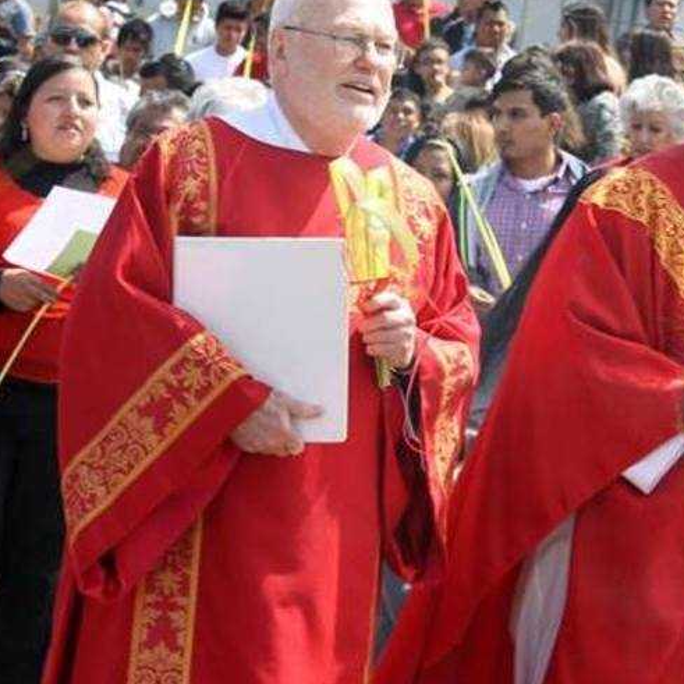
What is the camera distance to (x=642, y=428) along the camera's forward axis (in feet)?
30.5

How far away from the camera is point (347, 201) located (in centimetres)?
909

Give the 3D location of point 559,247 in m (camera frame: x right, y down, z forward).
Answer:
(0.44, -0.19, 9.68)

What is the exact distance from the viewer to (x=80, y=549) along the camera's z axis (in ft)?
28.7

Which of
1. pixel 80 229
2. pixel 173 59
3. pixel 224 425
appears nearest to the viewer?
pixel 224 425

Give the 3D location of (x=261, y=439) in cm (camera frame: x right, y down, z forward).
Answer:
(-15, 18, 865)

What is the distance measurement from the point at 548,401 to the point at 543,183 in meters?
4.66

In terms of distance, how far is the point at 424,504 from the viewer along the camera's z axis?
9162 millimetres

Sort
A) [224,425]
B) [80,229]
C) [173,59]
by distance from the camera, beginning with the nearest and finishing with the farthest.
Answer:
[224,425], [80,229], [173,59]

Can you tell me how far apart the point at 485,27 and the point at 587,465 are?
48.7 ft

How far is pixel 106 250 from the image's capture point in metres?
8.91

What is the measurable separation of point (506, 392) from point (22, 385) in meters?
3.66

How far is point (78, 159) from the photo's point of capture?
43.6 ft

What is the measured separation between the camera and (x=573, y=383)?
945 cm

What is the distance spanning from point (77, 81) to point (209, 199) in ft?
13.5

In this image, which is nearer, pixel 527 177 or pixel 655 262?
pixel 655 262

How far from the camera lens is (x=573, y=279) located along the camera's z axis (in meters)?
9.50

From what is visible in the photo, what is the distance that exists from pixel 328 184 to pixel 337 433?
637 millimetres

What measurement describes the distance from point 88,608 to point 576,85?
922 cm

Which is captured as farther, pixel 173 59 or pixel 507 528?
pixel 173 59

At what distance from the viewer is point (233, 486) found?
8807 mm

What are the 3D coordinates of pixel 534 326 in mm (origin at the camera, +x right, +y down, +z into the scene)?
(393, -31, 9681)
